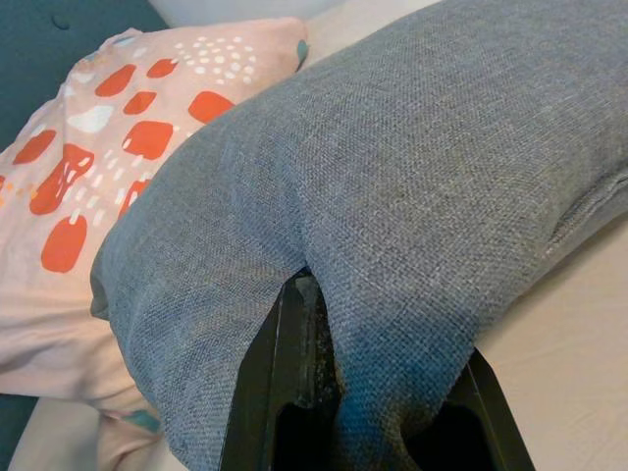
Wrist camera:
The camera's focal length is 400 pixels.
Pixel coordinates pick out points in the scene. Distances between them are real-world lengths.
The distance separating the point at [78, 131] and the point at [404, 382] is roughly 52.0 cm.
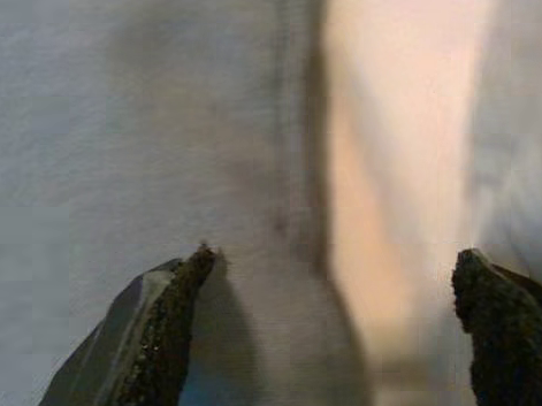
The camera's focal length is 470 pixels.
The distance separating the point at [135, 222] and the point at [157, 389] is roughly 5.4 cm.
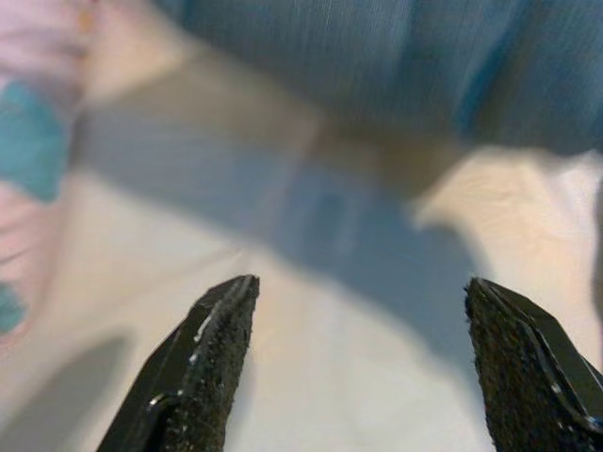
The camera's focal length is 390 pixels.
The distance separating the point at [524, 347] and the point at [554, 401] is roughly 1.3 cm.
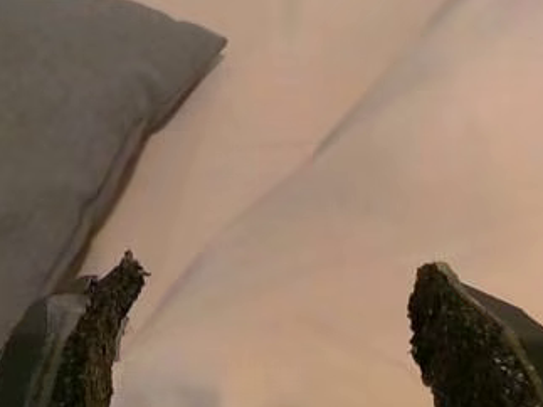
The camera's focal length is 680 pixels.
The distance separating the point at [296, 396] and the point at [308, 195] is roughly 10.2 cm.
